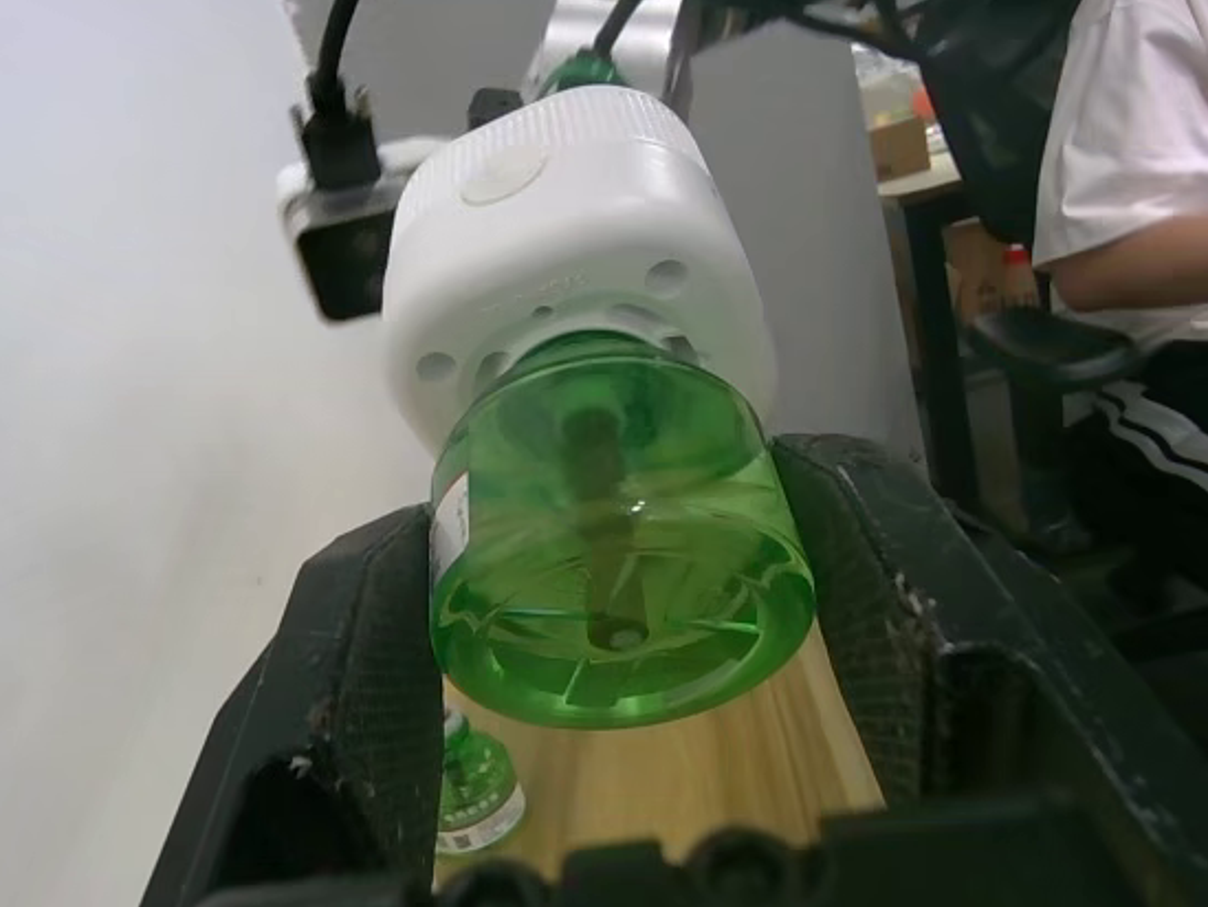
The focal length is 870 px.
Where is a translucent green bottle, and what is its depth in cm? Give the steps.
Position in the image: (674, 604)
Endpoints: (622, 335), (622, 725)
Apparent size = 725 − 335 = 390 px
Real size ≈ 4.6 cm
Depth = focal length × real size ÷ apparent size = 870 × 4.6 ÷ 390 = 10.3 cm
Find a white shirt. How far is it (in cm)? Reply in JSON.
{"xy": [1147, 115], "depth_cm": 80.0}
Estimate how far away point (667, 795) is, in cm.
34.3
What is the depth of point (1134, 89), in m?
0.801
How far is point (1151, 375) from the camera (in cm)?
88.6
